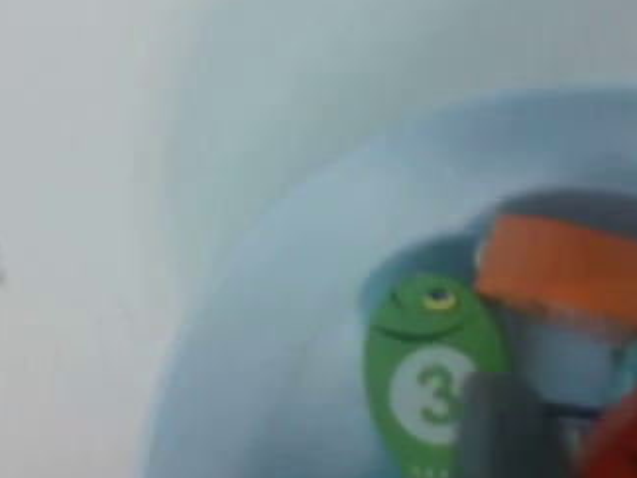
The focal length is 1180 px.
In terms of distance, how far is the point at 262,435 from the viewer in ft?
0.674

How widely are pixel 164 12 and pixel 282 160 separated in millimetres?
41

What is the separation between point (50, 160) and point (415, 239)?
0.266 ft

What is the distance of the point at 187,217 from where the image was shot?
23.5 centimetres

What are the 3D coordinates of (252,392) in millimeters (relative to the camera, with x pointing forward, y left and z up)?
(203, 11, -26)

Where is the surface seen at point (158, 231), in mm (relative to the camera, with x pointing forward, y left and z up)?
(236, 32, 2)

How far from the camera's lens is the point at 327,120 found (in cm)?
22.8

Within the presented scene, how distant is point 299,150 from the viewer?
0.228 metres

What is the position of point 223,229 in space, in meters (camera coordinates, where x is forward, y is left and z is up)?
(0.231, 0.019, 0.002)

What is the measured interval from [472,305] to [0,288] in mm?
98

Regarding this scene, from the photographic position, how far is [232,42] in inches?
9.31

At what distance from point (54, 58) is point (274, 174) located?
0.177ft

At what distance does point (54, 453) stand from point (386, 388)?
72 mm

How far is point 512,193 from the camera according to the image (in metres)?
0.201

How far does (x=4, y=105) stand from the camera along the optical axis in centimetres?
24.3

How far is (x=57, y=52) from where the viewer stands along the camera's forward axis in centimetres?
24.3

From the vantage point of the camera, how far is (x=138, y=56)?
239mm
